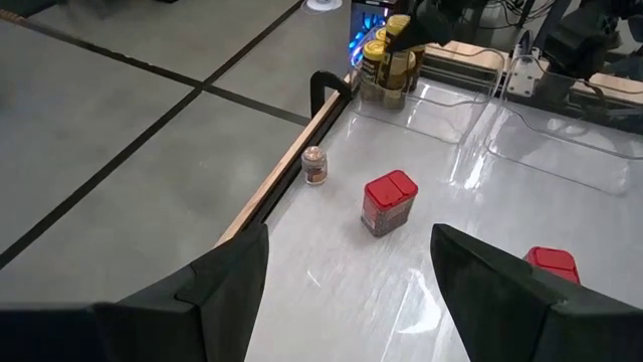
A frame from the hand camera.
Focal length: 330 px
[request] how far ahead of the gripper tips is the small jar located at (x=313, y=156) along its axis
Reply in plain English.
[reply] Along where the gripper points, the separation between its tips and the small jar located at (x=313, y=156) is 40 centimeters.
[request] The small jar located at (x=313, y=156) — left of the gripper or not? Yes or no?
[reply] Yes.
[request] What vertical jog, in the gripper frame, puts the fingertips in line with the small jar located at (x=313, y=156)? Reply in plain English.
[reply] The gripper's vertical error to the small jar located at (x=313, y=156), expressed in its own frame, is 8 centimeters down.
